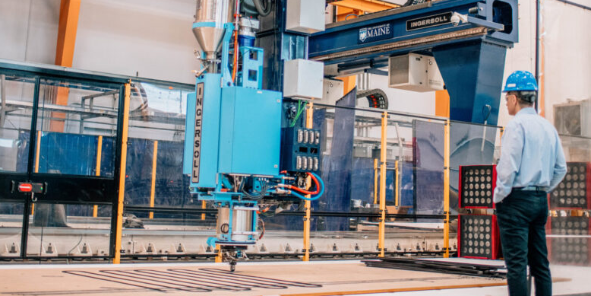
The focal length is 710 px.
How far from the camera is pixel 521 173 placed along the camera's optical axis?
416 cm

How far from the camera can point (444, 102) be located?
19.2m

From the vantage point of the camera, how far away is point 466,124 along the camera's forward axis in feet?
31.9

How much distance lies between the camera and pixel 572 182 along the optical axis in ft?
16.8

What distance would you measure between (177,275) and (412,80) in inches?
193

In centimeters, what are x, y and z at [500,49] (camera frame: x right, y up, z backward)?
(266, 127, -910)

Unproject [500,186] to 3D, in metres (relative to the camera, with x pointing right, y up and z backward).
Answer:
(1.21, -0.22, -4.14)

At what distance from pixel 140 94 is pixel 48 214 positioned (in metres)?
1.73

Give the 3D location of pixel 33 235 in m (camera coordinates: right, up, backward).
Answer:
(-2.79, -0.93, -7.66)

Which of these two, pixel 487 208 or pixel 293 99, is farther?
pixel 487 208

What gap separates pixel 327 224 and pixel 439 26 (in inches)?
118

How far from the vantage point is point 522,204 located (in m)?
4.14

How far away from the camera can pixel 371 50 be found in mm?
10148

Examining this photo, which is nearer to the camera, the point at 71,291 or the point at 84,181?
the point at 71,291

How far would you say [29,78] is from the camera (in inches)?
303

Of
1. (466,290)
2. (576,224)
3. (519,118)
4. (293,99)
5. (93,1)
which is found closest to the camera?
(519,118)

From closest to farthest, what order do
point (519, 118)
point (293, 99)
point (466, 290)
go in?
point (519, 118) → point (466, 290) → point (293, 99)

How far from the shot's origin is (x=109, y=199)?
316 inches

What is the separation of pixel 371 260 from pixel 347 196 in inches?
54.7

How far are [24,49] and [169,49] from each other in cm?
294

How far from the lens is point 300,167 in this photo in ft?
22.2

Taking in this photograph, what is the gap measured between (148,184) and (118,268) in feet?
5.78

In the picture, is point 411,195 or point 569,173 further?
point 411,195
